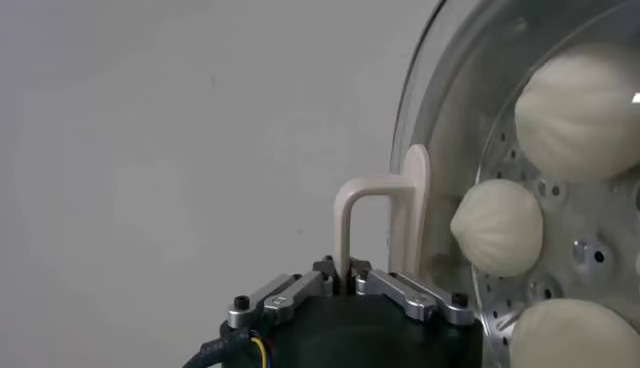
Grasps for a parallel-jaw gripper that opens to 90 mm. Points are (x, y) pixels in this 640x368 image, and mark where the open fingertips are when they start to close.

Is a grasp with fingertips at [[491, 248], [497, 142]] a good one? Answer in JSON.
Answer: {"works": false, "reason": "finger_hits_object"}

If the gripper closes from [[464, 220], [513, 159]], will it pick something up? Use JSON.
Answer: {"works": false, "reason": "slips"}

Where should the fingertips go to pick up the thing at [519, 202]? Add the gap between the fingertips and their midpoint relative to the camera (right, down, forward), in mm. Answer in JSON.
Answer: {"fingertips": [[493, 281], [496, 173]], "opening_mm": 88, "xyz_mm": [140, 33, 267]}

